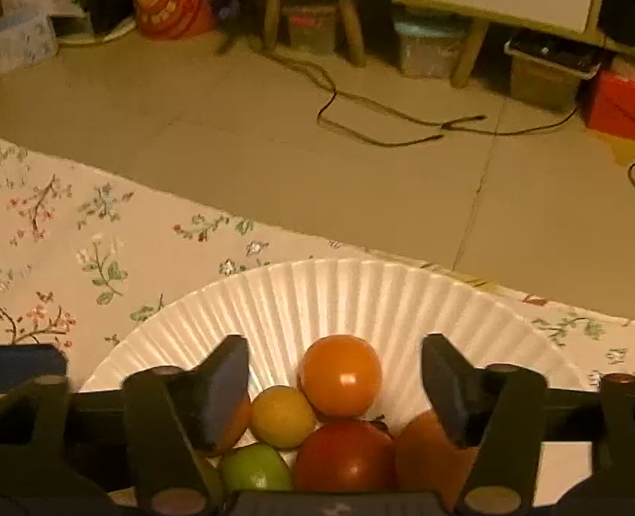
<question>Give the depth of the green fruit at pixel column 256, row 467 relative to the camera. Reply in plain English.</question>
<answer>The depth of the green fruit at pixel column 256, row 467 is 183 mm.</answer>
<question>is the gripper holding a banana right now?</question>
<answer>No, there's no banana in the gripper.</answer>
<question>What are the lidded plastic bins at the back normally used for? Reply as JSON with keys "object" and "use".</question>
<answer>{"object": "lidded plastic bin", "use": "storing household items"}</answer>
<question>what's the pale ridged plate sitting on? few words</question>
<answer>A floral-patterned cloth</answer>
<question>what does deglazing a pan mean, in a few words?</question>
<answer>Loosening browned bits with liquid</answer>
